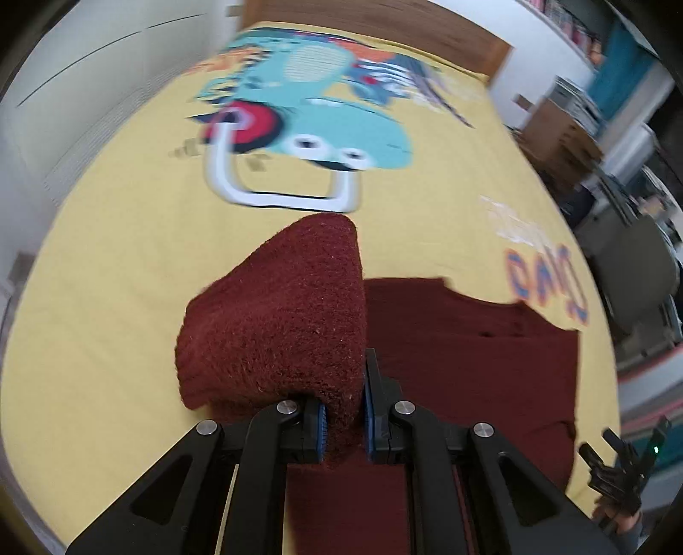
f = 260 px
[request] Range to the point at (261, 87), in inches? Format: JSON
[reply] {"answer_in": 20.9}
[request] Now determine: the point at (384, 360) or the point at (375, 275), which is farther from the camera? Format: JSON
[reply] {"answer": "point at (375, 275)"}
[request] Give me the range from the camera to the point at (185, 157). [inches] Format: JSON
[reply] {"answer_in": 14.6}
[request] Which is nearer in depth, the point at (351, 62) or the point at (548, 418)? Format: JSON
[reply] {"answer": "point at (548, 418)"}
[request] What's the depth of the point at (252, 218) in this frame, in inches? Format: JSON
[reply] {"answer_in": 13.6}
